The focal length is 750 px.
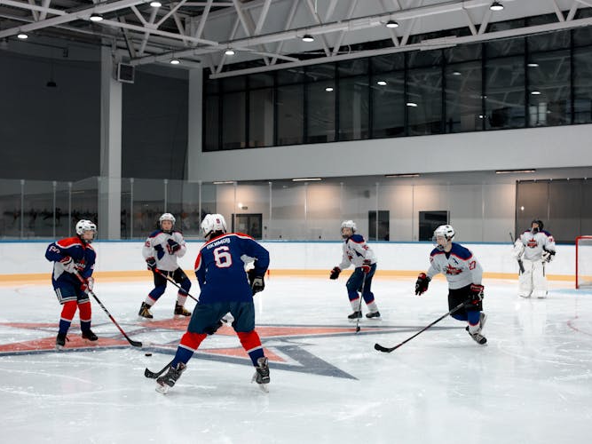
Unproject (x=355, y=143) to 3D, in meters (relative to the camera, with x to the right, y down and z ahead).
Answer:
(1.58, -2.08, 19.84)

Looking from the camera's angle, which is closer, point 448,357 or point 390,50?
point 448,357

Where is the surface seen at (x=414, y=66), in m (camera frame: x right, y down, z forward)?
(2.99, -3.95, 18.96)

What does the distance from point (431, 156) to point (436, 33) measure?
9.77ft

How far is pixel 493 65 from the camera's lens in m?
17.8

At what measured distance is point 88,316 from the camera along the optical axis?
659cm

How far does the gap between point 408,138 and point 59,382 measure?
586 inches

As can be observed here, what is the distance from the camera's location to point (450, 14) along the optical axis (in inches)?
691

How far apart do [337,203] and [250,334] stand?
13.6m

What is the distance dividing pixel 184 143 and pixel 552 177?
1198cm

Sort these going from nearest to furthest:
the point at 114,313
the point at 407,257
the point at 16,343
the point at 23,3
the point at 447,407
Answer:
the point at 447,407
the point at 16,343
the point at 114,313
the point at 23,3
the point at 407,257

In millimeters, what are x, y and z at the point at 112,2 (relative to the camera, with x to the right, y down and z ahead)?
(-3169, -3789, 12955)

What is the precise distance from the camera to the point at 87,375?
528 centimetres

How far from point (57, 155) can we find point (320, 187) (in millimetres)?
9096

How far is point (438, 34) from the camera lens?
18.1m

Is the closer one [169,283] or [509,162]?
[169,283]

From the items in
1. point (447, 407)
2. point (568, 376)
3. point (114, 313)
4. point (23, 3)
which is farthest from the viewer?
point (23, 3)

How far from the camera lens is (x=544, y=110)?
56.2 ft

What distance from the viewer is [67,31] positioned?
66.0ft

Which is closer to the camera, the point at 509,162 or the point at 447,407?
the point at 447,407

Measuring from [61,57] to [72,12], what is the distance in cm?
953

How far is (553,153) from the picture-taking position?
55.4 ft

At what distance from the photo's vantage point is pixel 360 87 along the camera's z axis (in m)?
19.9
